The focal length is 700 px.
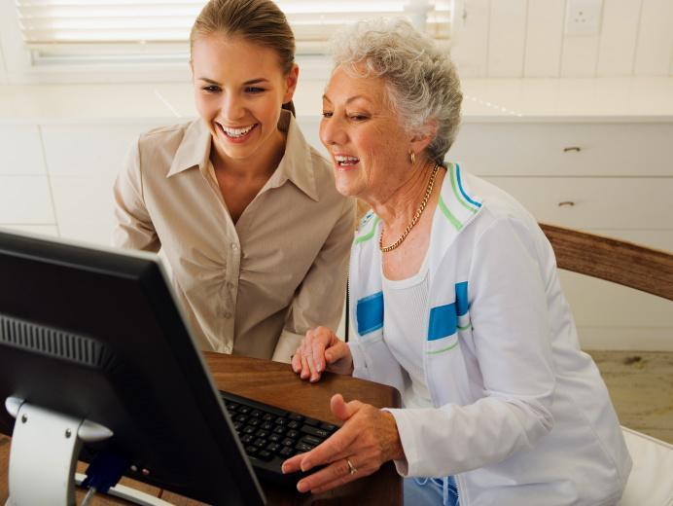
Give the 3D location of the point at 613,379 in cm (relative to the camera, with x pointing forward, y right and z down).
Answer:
(259, 102, 47)

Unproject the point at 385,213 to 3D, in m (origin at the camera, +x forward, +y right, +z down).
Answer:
(1.28, 0.09, -0.07)

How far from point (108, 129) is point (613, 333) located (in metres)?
2.02

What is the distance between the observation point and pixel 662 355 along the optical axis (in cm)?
273

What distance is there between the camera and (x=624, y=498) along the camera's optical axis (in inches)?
46.7

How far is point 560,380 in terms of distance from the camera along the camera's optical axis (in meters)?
1.13

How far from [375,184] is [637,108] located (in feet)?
5.06

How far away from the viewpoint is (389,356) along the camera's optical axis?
1271mm

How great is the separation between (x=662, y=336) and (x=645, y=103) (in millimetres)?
897

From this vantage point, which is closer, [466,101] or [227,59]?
[227,59]

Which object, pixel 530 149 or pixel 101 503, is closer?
pixel 101 503

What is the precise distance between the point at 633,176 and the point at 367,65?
5.28 feet

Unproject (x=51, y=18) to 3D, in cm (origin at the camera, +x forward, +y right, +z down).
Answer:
(293, -119, -98)

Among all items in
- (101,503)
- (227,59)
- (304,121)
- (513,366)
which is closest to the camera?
(101,503)

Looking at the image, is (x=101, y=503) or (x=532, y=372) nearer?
(x=101, y=503)

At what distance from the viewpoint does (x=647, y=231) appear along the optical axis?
8.21ft

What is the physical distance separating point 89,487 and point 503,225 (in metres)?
0.66

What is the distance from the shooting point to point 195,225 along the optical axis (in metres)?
1.54

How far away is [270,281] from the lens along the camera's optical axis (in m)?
1.56

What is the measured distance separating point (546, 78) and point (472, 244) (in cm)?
208

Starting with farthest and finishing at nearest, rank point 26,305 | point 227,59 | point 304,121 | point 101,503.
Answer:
point 304,121, point 227,59, point 101,503, point 26,305

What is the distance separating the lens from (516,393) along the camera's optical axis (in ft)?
3.40

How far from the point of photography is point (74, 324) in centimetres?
58
